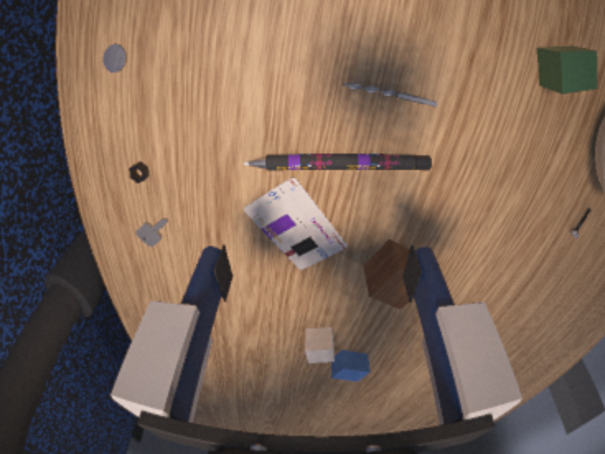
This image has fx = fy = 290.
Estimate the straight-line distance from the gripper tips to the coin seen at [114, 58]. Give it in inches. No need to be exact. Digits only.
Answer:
8
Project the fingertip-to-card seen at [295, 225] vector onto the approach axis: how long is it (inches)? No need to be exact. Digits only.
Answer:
4
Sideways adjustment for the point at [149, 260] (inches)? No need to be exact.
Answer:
left 7
